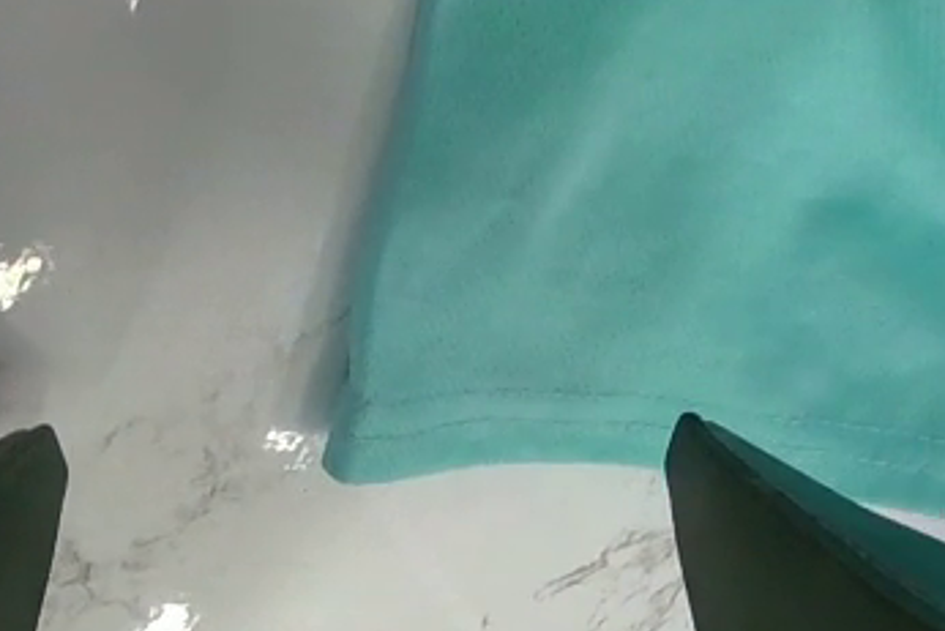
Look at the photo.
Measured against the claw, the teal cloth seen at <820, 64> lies right.
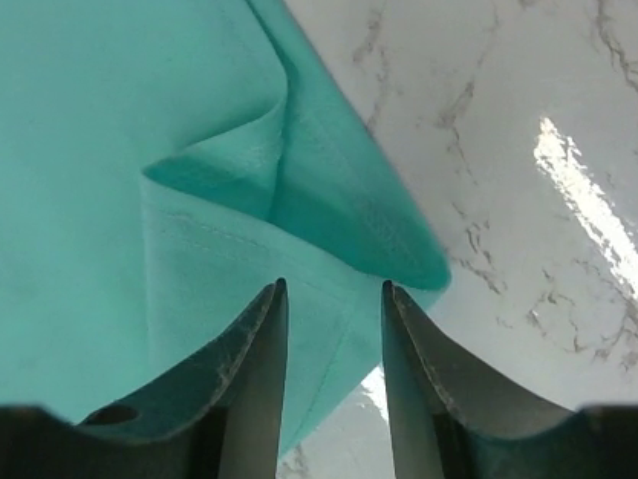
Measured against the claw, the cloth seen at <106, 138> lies left.
